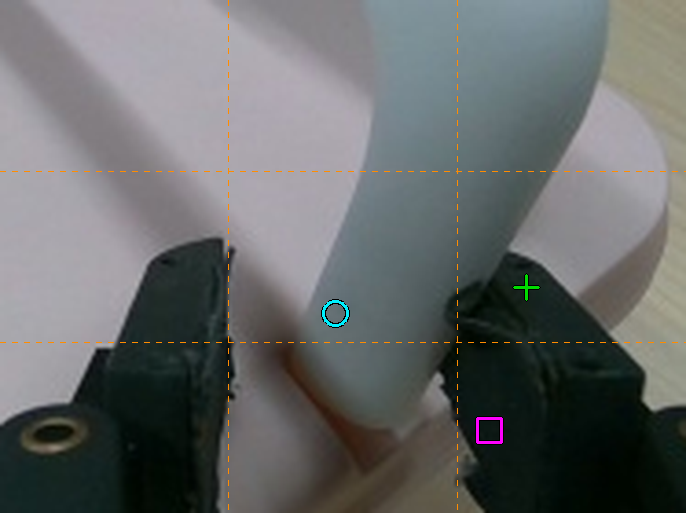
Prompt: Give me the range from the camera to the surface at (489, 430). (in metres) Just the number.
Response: 0.084

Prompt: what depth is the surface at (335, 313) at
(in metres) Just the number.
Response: 0.091

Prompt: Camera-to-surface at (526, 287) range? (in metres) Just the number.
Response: 0.087

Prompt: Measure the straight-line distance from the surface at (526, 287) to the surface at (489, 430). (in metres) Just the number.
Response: 0.016

